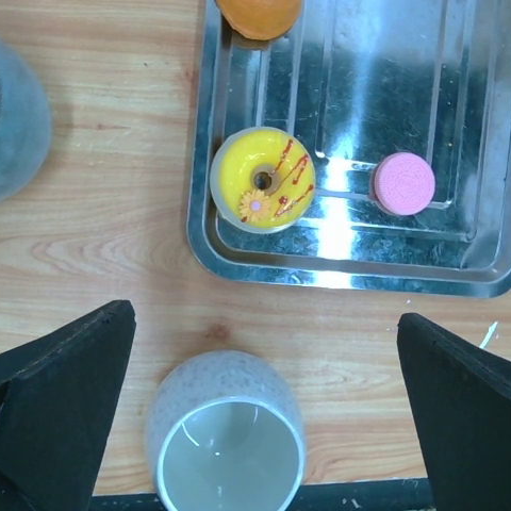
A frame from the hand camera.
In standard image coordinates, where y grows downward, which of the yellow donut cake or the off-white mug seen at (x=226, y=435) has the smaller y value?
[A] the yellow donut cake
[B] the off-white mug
A
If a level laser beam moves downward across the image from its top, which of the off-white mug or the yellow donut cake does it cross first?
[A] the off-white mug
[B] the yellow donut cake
B
